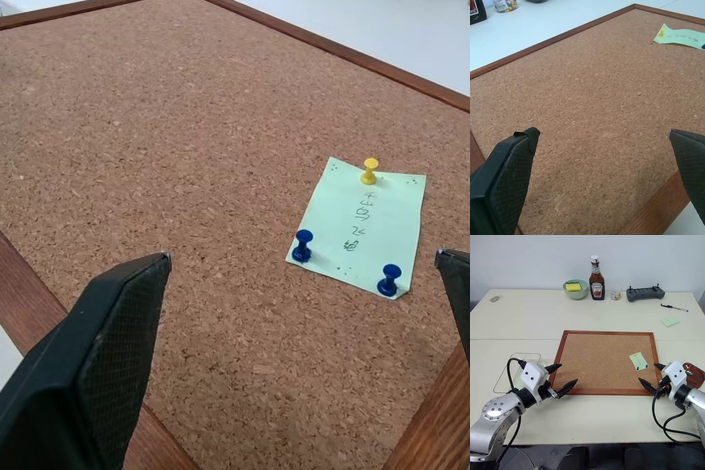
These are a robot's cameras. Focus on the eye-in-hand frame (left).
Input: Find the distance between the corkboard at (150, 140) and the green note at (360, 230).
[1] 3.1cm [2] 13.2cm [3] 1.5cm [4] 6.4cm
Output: 2
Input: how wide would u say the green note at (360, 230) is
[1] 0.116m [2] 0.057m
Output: 2
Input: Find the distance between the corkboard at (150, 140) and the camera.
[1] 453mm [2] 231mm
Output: 2
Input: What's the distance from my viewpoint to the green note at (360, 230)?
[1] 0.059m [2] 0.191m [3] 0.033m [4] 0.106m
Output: 2
